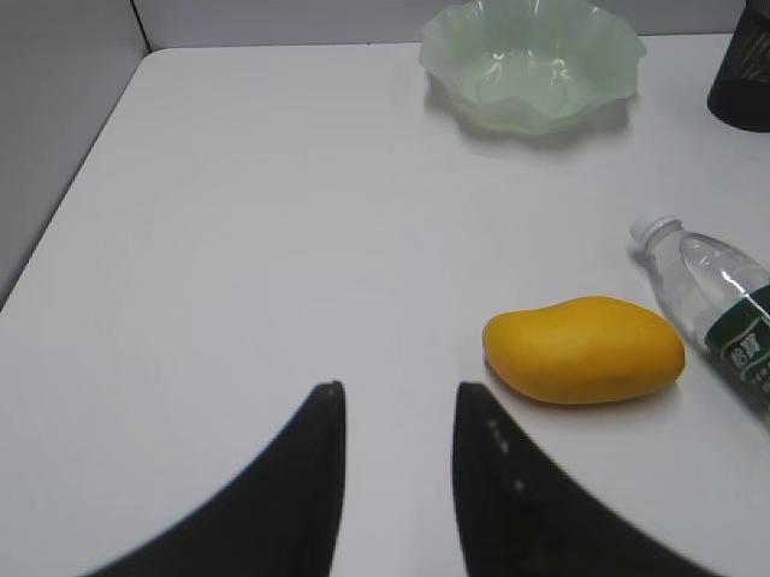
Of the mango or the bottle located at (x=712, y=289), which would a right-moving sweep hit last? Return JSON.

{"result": "the bottle"}

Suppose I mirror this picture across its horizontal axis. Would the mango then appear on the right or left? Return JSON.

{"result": "right"}

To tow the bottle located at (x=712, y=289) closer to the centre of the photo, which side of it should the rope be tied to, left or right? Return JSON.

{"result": "left"}

